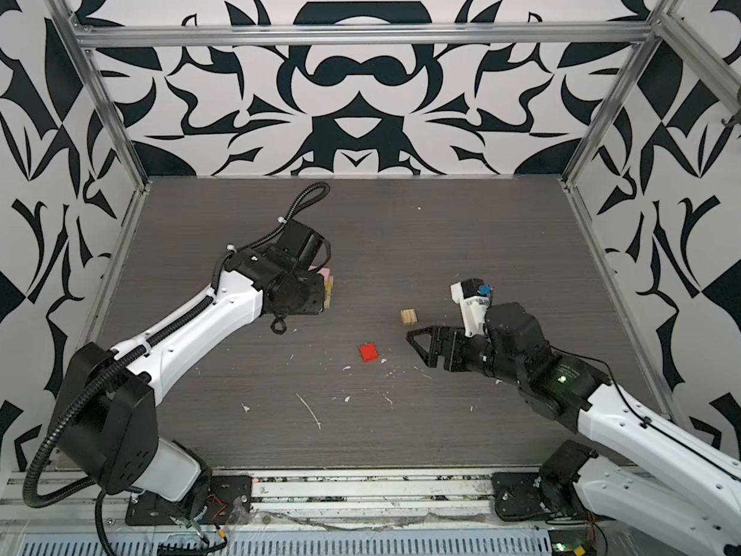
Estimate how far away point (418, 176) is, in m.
1.278
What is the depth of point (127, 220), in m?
1.216
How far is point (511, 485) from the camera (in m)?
0.762
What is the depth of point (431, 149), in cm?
122.3
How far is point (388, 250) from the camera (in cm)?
109.1
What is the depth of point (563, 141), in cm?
119.0
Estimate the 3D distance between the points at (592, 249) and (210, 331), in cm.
99.7
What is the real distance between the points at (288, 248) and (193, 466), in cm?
33.1
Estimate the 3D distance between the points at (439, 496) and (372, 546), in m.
0.135
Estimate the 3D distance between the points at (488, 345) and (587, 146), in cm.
74.4
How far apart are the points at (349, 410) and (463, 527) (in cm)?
25.8
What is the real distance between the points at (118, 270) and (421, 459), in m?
0.789
